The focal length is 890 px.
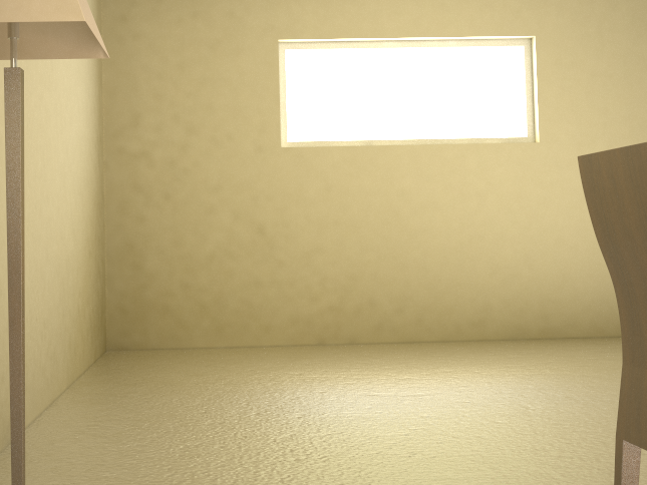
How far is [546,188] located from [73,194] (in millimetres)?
3703

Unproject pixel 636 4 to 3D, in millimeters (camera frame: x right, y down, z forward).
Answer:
(2470, -1889, 7163)

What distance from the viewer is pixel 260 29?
684cm

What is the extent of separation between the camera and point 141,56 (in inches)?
265

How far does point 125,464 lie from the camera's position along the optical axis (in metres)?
3.36

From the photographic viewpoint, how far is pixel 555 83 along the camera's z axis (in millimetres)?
7095

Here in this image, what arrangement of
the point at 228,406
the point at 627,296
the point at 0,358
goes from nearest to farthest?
the point at 627,296, the point at 0,358, the point at 228,406

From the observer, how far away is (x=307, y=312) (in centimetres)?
689

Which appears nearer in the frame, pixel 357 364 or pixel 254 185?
pixel 357 364

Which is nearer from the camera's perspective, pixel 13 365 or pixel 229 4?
pixel 13 365

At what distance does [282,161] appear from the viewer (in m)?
6.86

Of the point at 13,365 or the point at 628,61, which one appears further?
the point at 628,61

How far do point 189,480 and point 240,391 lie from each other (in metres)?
1.78

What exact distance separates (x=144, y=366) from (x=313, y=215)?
181cm

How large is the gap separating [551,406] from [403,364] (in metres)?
1.55

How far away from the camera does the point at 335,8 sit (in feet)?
22.6

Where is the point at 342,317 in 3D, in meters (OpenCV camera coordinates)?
(0.14, 0.57, 6.92)

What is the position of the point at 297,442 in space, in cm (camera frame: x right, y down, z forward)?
(-11, 82, 371)

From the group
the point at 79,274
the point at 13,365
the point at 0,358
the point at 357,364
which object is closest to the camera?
the point at 13,365

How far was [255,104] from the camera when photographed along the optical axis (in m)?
6.83

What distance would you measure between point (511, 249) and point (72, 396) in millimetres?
3692

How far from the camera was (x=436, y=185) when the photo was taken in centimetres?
700

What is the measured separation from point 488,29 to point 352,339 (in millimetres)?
2647
